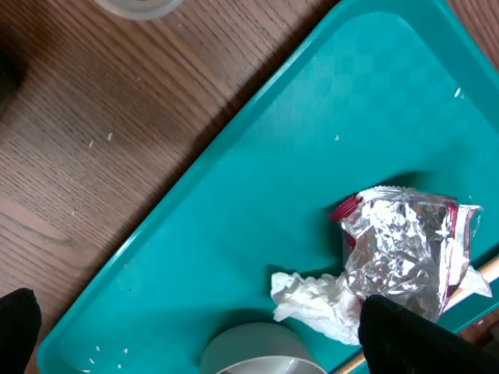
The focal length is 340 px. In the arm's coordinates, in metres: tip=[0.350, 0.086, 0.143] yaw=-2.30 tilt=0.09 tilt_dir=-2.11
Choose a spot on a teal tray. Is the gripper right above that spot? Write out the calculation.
Teal tray: pixel (358, 121)
Going straight down, the gripper lands at: (181, 143)
Error right in the image ≈ 0.120 m
Error up in the image ≈ 0.016 m
Image right, in the arm's axes = (cos(yaw), sin(yaw)) = (cos(-2.30), sin(-2.30)) = (-0.666, -0.746)
Image up, in the arm's axes = (-sin(yaw), cos(yaw)) = (0.746, -0.666)
Move = error right * image right + error up * image up = 0.120 * (-0.666, -0.746) + 0.016 * (0.746, -0.666) = (-0.068, -0.100) m
Goal = tip + move = (0.350, 0.086) + (-0.068, -0.100) = (0.282, -0.014) m
Distance to move = sqrt((-0.068)^2 + (-0.100)^2) = 0.121 m
Lined up (within 0.02 m)? 0.121 >= 0.02, so no
